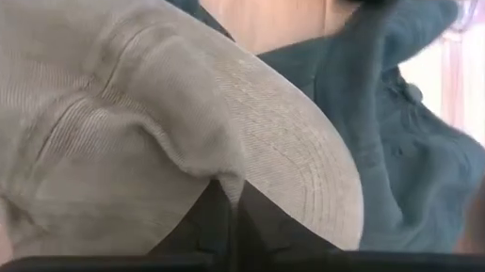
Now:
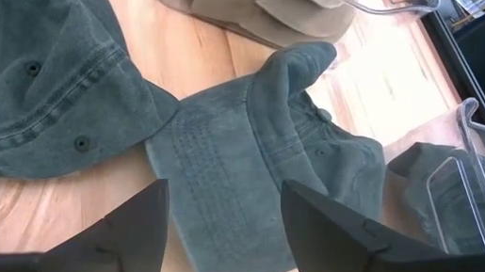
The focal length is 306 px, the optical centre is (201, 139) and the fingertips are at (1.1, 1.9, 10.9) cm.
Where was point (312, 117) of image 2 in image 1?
[395, 94]
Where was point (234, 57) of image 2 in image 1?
out of view
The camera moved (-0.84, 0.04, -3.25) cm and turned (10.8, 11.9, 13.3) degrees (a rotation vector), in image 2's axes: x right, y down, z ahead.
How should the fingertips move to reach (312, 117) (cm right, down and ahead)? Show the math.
Same point in image 1: (395, 94)
Lens distortion: small
Without the rotation = (395, 94) rotated by (-10.8, -11.9, -13.3) degrees = (306, 122)
Shift in x = 306 − 312 = -6 px, too small to triangulate
Estimated depth ≈ 26.9 cm
Right of the camera = (x − centre x) × depth / focal length = (312 − 201) × 26.9 / 306 = 9.8 cm
Down from the camera = (y − centre y) × depth / focal length = (117 − 139) × 26.9 / 306 = -1.9 cm
From the fingertips = (right, down, depth) − fingertips = (9.8, -1.9, 26.9) − (1.1, 1.9, 10.9) = (8.7, -3.8, 16.0) cm
Would closing now pinch that exact spot? no
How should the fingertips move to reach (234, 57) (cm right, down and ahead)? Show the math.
Same point in image 1: out of view, so can't triangulate
Estimated depth ≈ 30.3 cm
Right of the camera = (x − centre x) × depth / focal length = (234 − 201) × 30.3 / 306 = 3.3 cm
Down from the camera = (y − centre y) × depth / focal length = (57 − 139) × 30.3 / 306 = -8.1 cm
From the fingertips = (right, down, depth) − fingertips = (3.3, -8.1, 30.3) − (1.1, 1.9, 10.9) = (2.2, -10.0, 19.4) cm
Would closing now pinch that exact spot? no
